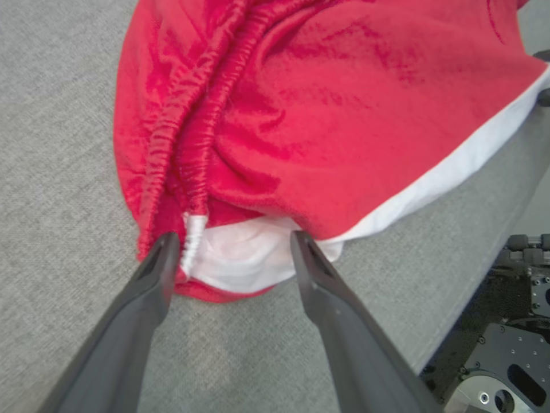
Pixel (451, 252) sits 15.4 cm from the camera.
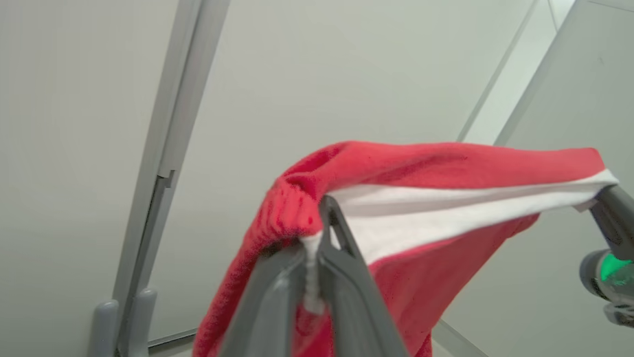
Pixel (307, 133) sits 67.2 cm from the camera.
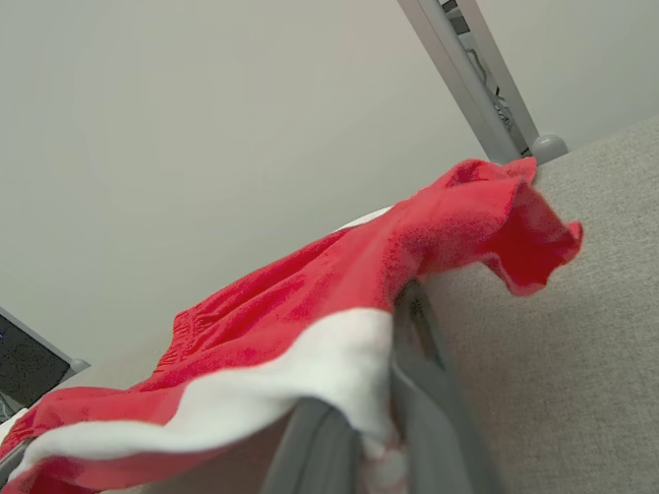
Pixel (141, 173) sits 67.1 cm from the camera.
